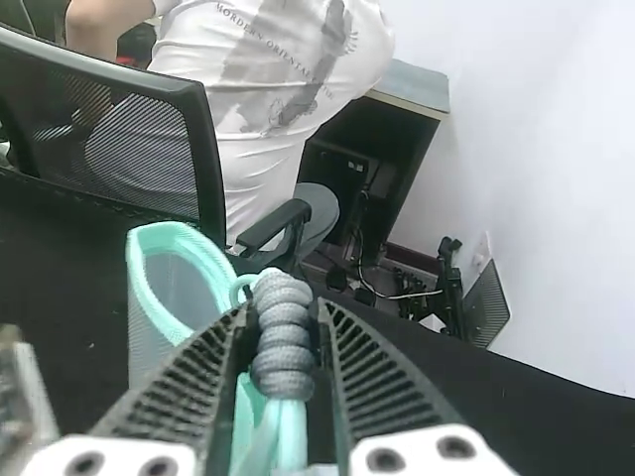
The distance between the camera and the point at (438, 457) comes out to 76 mm.
The point at (456, 299) has a depth from the camera of 1206 mm.
Measured point to point, the point at (499, 319) and the point at (94, 412) are 887 mm apart.
Measured from the camera, the closer of the point at (94, 412) and the point at (499, 319) is the point at (94, 412).
